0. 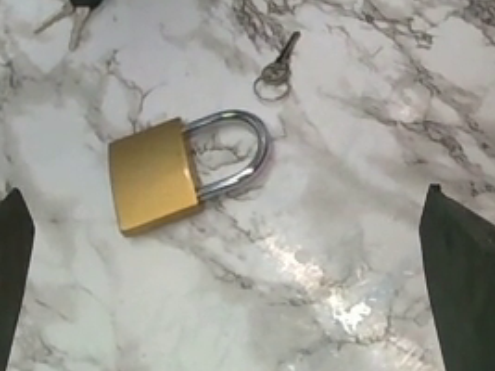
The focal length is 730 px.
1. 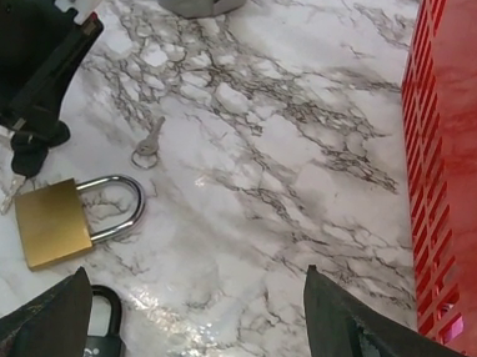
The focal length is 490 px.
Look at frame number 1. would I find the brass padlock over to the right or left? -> left
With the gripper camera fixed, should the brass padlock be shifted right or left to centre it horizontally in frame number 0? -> right
